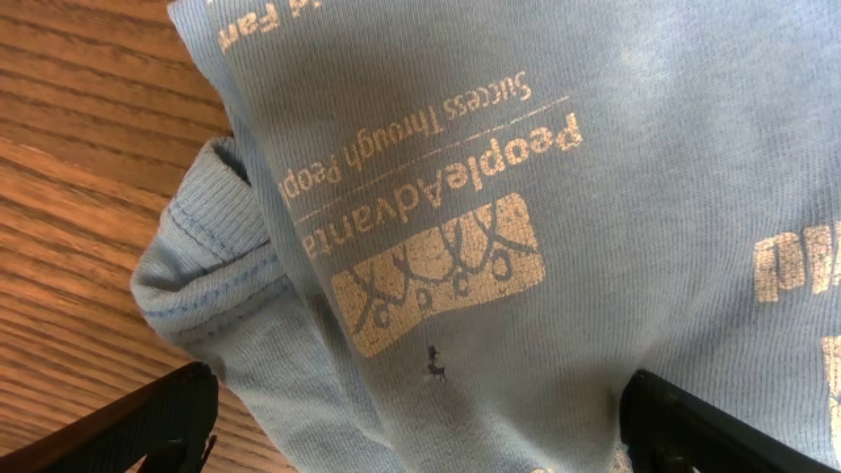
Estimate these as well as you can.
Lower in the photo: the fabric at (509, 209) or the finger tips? the finger tips
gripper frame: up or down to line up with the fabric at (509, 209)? up
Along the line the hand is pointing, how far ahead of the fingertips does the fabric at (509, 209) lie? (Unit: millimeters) 6
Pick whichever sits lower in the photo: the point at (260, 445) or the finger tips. the point at (260, 445)
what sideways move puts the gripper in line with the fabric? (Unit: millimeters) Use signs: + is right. 18
